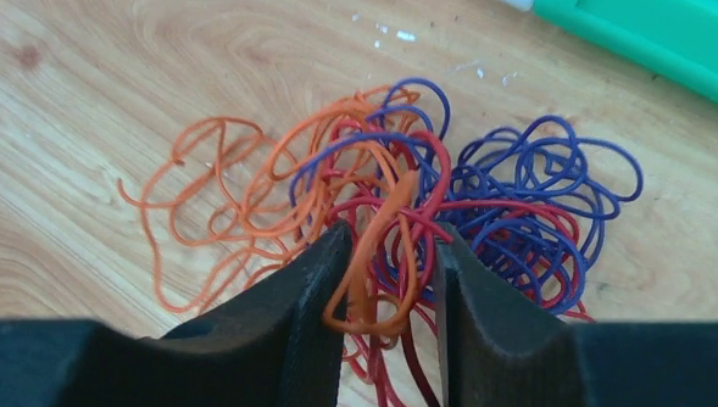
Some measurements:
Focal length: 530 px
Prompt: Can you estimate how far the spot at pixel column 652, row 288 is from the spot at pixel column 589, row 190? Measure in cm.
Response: Best guess: 4.2cm.

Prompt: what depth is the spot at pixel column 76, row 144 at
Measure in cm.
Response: Roughly 26.3cm.

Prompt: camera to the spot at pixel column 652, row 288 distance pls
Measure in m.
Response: Approximately 0.181m.

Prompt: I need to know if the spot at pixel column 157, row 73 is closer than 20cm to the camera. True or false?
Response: False.

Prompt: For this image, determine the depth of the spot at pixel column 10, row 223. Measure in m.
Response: The depth is 0.263m.

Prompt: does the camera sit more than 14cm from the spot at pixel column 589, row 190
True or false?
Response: True.

